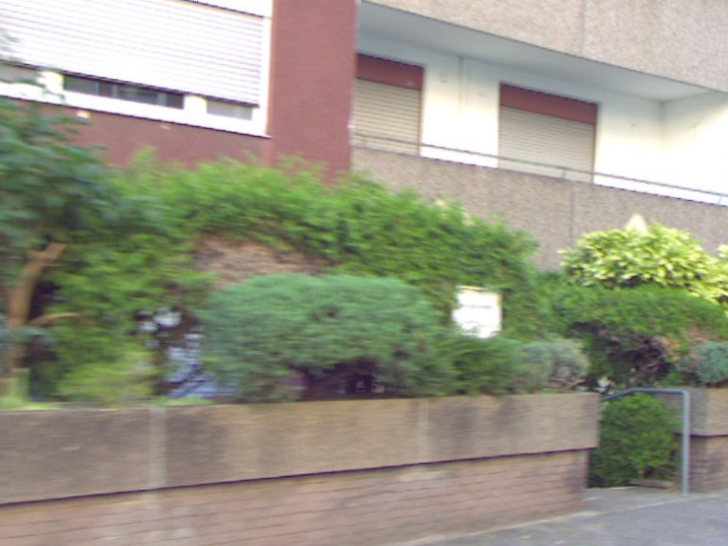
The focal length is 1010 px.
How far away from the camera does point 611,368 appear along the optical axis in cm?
991

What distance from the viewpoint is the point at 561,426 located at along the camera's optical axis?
24.6 feet

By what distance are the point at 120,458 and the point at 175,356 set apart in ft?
4.48

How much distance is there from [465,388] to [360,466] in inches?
45.5

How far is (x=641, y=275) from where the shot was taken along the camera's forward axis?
10.4 m

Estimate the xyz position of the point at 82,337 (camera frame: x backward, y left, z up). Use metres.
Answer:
(-5.57, 1.59, -0.35)

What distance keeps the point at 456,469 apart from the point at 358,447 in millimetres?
1012

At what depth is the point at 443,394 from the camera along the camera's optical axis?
6.60m

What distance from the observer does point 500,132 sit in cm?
1403

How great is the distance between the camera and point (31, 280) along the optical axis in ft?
19.6

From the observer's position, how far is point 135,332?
612 cm

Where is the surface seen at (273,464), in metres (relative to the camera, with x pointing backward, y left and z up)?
(-5.58, 0.51, -1.03)

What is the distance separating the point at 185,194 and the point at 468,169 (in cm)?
624

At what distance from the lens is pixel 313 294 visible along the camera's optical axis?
5545mm

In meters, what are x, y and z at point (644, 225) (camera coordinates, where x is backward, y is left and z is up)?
(-10.92, -2.93, 0.46)

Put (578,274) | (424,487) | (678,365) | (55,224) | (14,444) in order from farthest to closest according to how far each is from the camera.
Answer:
(578,274) → (678,365) → (424,487) → (55,224) → (14,444)

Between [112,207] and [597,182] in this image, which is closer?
[112,207]

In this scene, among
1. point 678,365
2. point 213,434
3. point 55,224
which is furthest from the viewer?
point 678,365

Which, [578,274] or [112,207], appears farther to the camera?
[578,274]

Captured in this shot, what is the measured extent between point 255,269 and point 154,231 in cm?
61

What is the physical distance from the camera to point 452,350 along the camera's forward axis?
6.81 meters

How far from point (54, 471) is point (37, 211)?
5.42 ft

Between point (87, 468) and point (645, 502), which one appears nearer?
point (87, 468)
